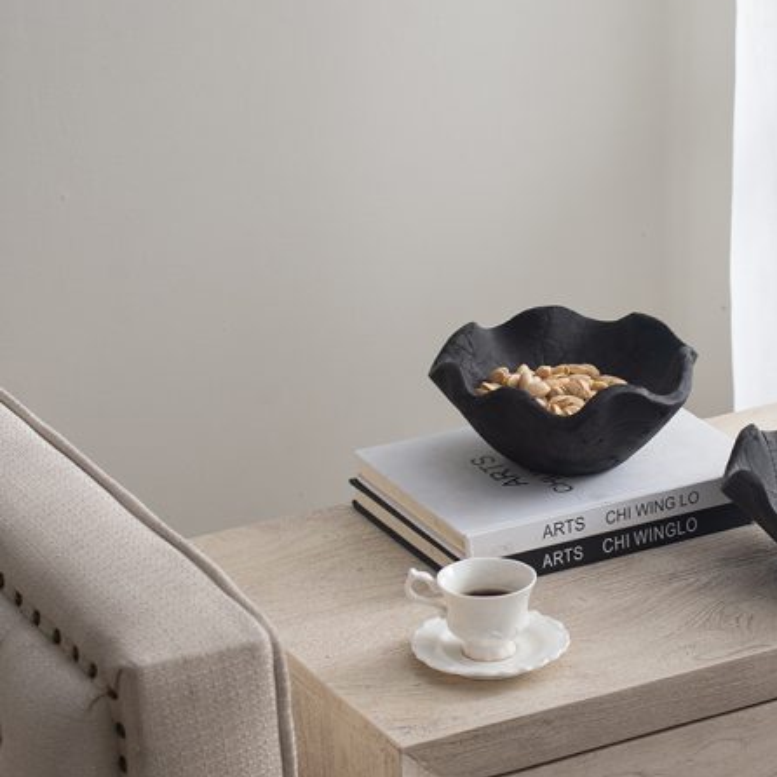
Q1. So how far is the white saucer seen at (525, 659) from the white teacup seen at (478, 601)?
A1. approximately 0.06 m

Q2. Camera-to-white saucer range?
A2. approximately 2.58 m

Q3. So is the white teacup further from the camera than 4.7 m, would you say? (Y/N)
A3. N

